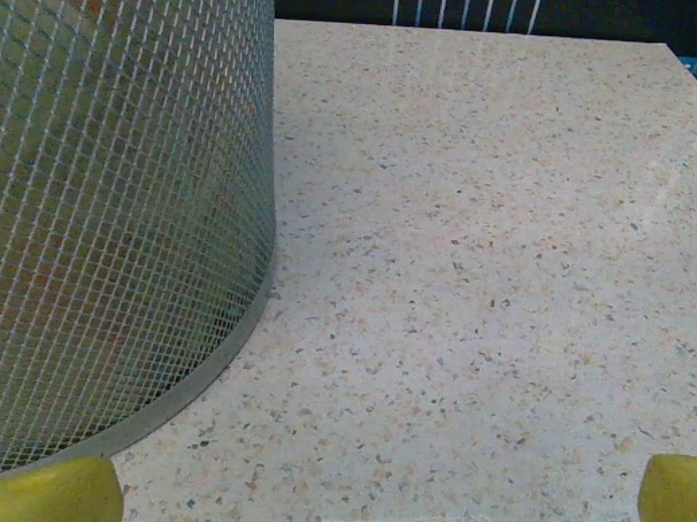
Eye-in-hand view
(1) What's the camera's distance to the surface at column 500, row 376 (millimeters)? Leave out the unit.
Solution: 202
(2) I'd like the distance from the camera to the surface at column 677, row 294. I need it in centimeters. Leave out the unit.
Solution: 23.7
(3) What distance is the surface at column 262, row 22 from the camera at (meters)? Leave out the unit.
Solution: 0.144
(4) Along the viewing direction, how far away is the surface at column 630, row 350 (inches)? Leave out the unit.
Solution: 8.4
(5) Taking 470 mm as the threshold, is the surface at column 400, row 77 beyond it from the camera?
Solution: No.
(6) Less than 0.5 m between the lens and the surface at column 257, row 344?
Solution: Yes.
